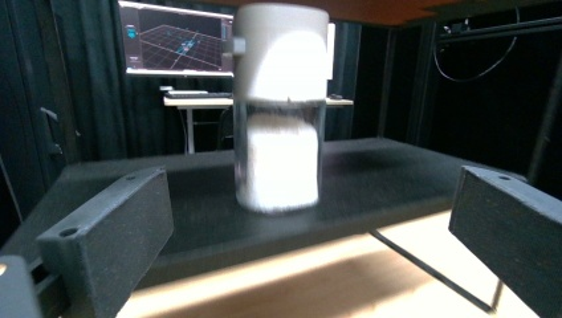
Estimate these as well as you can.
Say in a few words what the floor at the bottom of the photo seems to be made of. Light-coloured wood or wood-look material
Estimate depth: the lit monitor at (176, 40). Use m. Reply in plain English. The depth is 1.73m.
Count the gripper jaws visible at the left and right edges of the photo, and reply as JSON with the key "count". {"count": 2}
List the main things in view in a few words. Container with white lid, dark shelf, gripper jaws, lit screen, desk, dark curtain
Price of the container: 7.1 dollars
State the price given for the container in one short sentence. The container's price is 7.1 dollars.
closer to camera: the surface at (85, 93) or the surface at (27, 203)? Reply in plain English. Looks like the surface at (27, 203).
